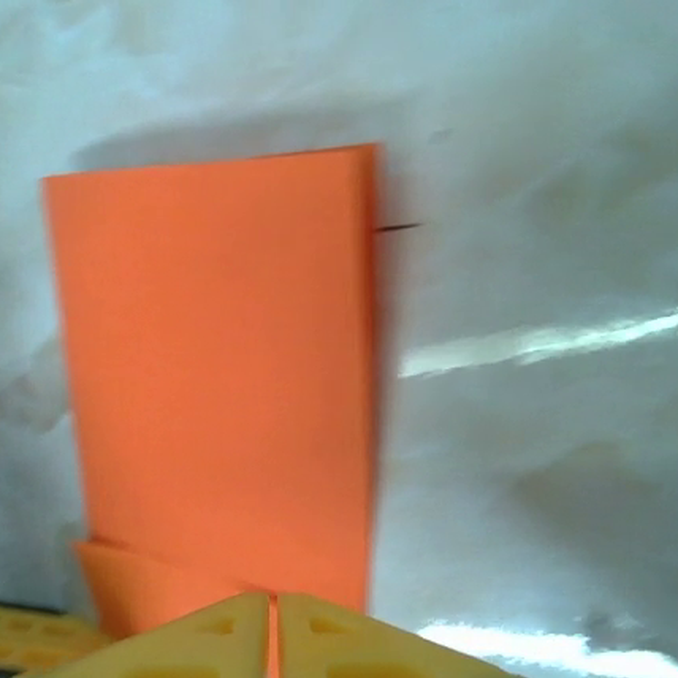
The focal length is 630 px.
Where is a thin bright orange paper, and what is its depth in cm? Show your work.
Pixel: (216, 281)
Endpoints: (209, 163), (209, 575)
Size in pixels = 575 − 163 = 412 px
Actual size ≈ 9.7 cm
Distance = focal length × actual size ÷ size in pixels = 630 × 9.7 ÷ 412 = 14.8 cm
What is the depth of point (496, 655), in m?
0.110
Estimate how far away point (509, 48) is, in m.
0.095
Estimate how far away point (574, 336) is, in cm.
9.5
